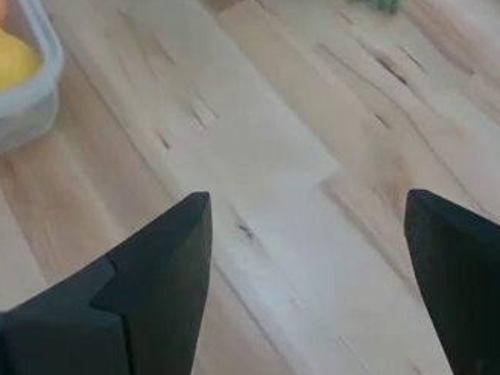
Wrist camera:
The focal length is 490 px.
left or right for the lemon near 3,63 Left
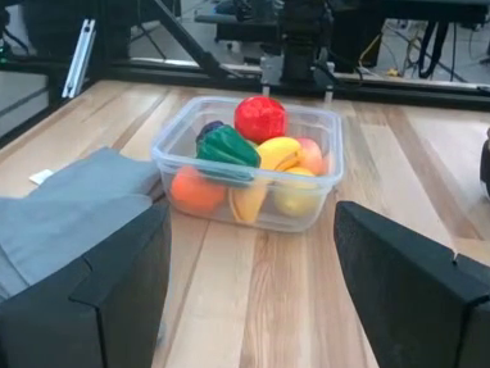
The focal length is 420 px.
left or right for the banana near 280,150 Right
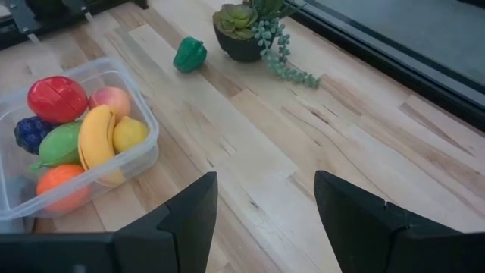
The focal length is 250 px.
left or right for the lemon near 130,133 Left
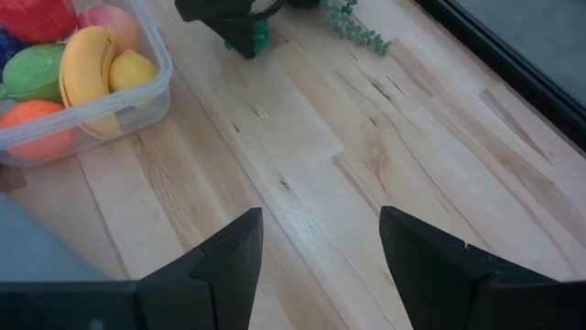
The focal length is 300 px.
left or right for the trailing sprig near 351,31 Right
